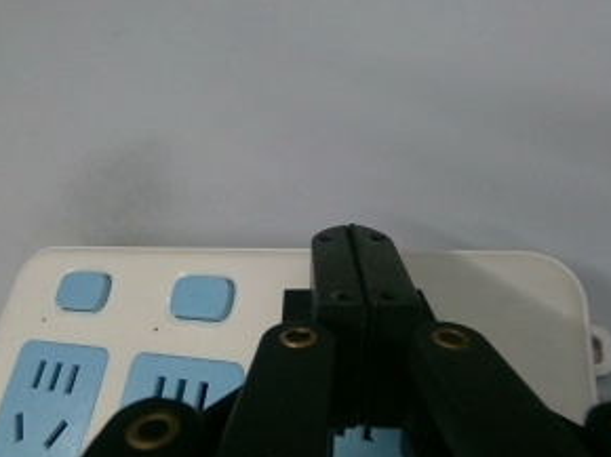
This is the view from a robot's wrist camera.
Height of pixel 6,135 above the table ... 0 centimetres
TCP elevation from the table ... 3 centimetres
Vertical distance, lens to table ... 13 centimetres
